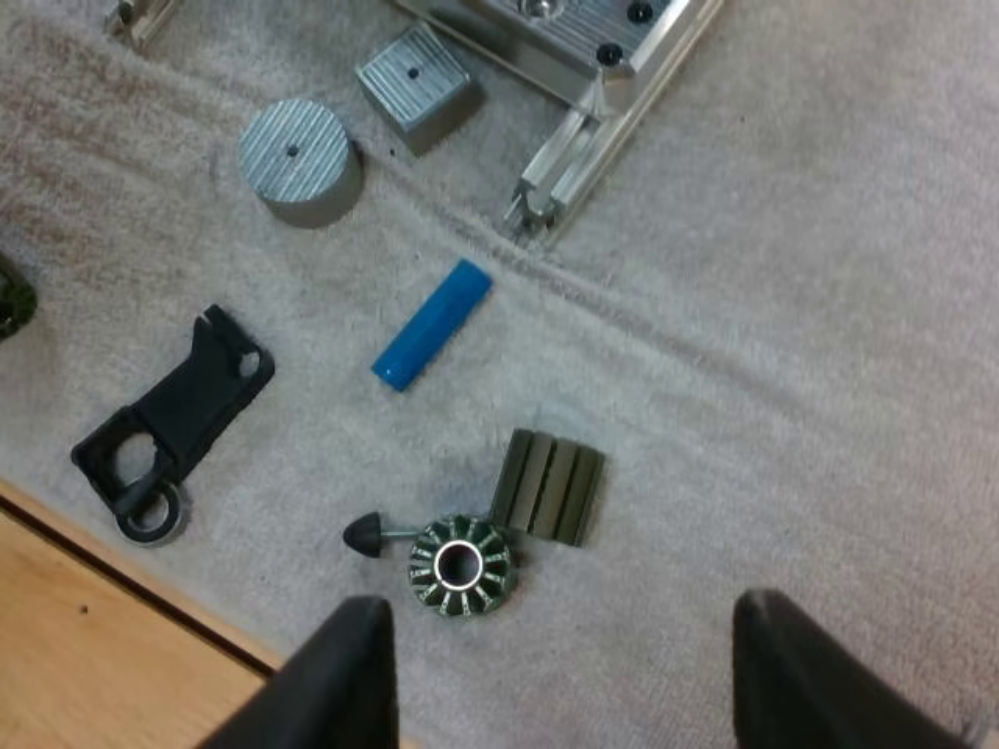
The loose cylinder length? (in millimeters) Tell me briefly.
Answer:
Based on the photo, the length of the loose cylinder is estimated at 66 mm.
how far away is the loose cylinder from the camera in this shot
(in millimeters) Tell me briefly.
Answer:
From the lens, the loose cylinder is about 416 mm away.
Can the hand, opened 40 mm, get around the loose cylinder? (Y/N)
Answer:
Y
